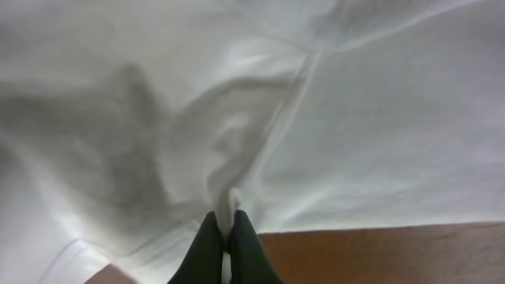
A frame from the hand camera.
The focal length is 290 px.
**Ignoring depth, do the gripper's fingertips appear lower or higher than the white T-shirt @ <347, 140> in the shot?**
The gripper's fingertips are lower in the shot.

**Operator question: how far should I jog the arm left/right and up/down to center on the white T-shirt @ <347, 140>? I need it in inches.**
For a straight-on approach to the white T-shirt @ <347, 140>, shift the end effector 1.5 in right and 1.0 in up.

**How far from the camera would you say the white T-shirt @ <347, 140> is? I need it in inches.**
The white T-shirt @ <347, 140> is at a depth of 3.8 in.

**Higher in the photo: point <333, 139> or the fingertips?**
Point <333, 139> is higher in the photo.

